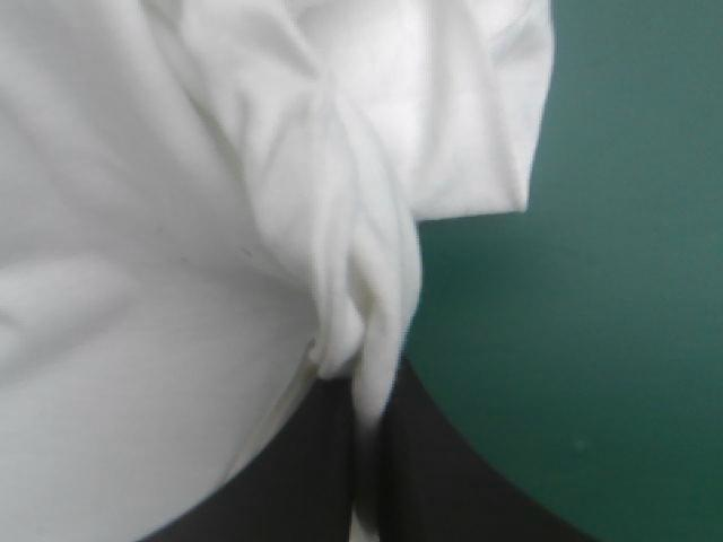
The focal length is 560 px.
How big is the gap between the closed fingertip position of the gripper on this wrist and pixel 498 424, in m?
0.059

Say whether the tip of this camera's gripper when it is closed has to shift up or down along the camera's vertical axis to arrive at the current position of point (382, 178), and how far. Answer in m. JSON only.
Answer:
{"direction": "up", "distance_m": 0.047}

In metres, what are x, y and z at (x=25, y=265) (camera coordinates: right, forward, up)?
(-0.087, 0.147, -0.005)

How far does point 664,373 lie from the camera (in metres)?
0.159

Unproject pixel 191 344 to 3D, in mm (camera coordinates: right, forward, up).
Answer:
(-47, 155, -28)

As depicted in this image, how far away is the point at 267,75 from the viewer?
130 millimetres

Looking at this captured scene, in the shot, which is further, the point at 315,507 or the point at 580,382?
the point at 580,382

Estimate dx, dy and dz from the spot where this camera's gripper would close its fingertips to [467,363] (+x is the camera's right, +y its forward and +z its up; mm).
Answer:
(29, 34, -1)

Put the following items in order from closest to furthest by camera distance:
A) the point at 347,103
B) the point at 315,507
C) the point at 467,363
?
the point at 315,507, the point at 347,103, the point at 467,363

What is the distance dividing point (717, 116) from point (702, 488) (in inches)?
4.34

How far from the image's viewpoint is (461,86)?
0.133 metres

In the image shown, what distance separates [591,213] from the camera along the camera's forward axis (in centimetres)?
14.6

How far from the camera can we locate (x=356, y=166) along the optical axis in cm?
12.5

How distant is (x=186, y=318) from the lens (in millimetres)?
154

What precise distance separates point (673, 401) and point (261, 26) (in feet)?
0.494

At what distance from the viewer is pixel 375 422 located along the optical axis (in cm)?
9.9

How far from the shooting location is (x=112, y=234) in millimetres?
148

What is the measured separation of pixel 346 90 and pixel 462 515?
0.096 meters

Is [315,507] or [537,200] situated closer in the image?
[315,507]

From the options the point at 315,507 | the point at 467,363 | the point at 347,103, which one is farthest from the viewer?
the point at 467,363

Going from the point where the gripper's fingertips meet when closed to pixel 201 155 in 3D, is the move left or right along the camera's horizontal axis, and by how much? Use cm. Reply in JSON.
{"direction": "left", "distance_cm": 4.0}

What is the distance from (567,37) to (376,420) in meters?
0.098

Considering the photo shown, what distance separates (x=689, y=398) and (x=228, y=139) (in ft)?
0.478

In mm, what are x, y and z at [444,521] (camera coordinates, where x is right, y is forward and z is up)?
(9, 63, -31)

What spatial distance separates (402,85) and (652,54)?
60 millimetres

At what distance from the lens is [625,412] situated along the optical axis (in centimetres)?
16.2

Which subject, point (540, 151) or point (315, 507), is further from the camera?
point (540, 151)
